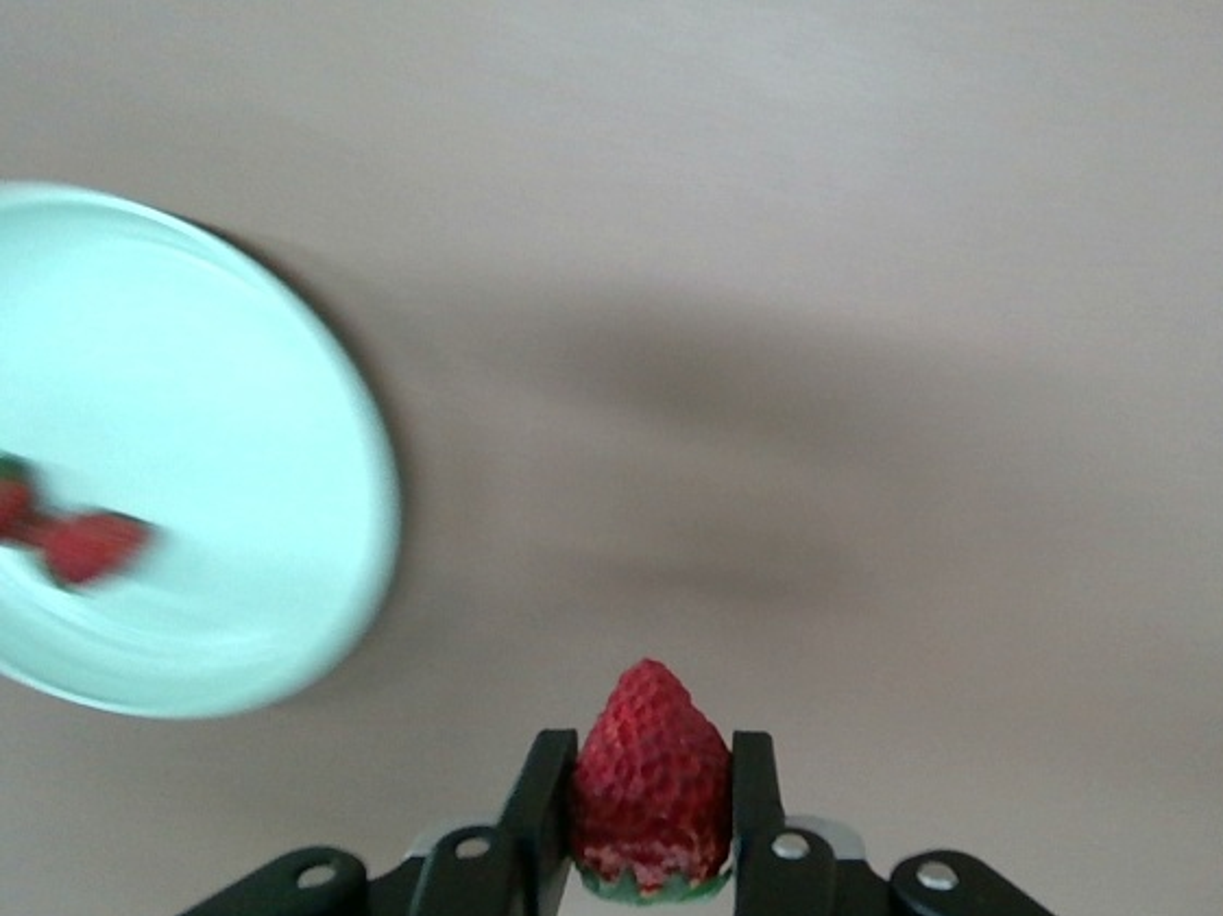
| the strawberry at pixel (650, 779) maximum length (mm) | 41 |
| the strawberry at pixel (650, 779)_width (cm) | 2.6 |
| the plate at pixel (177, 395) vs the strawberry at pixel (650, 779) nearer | strawberry |
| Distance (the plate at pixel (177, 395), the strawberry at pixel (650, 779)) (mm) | 272 |
